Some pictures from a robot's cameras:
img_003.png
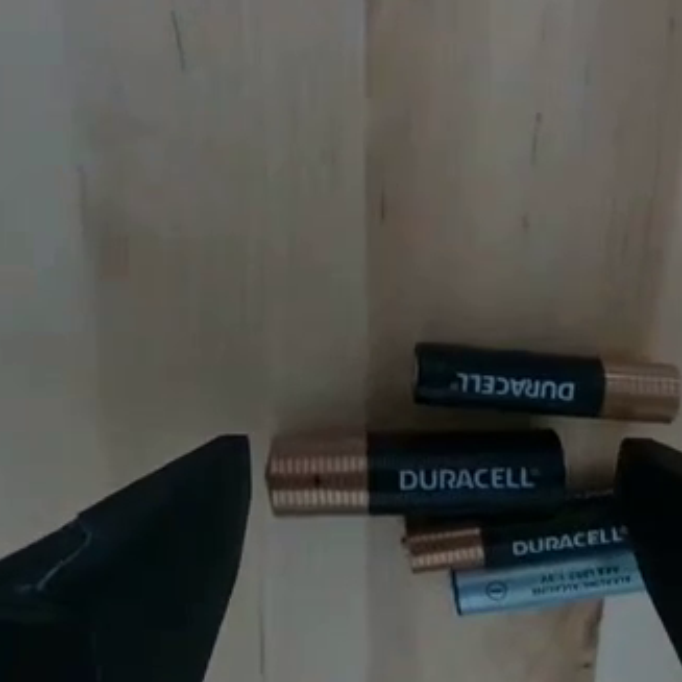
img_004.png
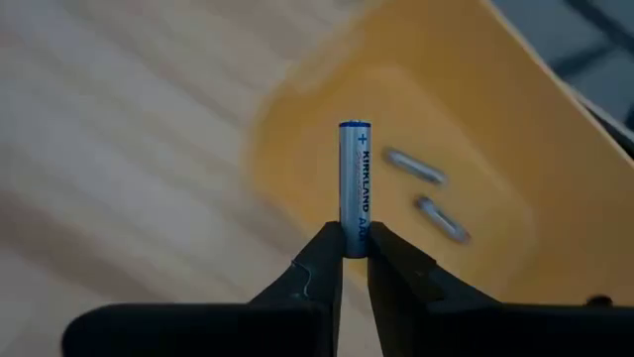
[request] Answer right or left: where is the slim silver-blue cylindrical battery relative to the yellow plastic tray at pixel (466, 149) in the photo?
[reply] left
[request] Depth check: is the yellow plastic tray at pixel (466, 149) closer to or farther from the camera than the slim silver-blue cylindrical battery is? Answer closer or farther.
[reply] farther
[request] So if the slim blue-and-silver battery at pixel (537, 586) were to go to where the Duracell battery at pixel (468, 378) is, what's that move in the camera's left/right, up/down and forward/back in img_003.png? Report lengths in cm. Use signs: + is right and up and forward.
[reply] -1.3, +3.6, -0.9
